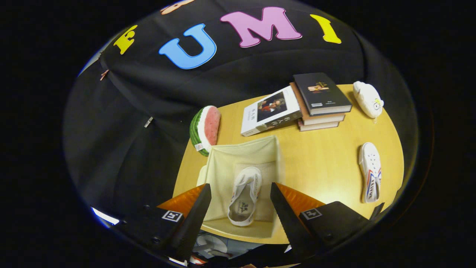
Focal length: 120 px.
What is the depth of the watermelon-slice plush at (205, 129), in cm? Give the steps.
Actual size ≈ 13.7 cm
Endpoints: (189, 127), (217, 132)
Size in the image = sqrt((217 - 189)^2 + (132 - 127)^2) = 28 px
Distance = focal length * actual size / size in the image = 120 * 13.7 / 28 = 58.7 cm
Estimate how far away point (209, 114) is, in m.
0.579
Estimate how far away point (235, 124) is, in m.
0.631
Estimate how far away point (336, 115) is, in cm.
33.0
